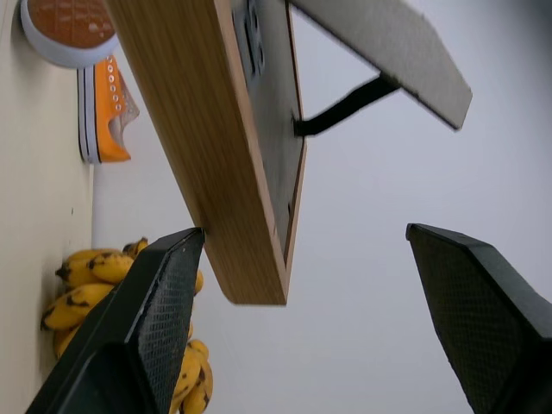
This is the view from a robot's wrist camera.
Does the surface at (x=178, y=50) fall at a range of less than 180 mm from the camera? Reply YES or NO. YES
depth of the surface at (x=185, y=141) about 91 mm
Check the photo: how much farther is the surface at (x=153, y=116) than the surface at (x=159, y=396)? about 22 mm
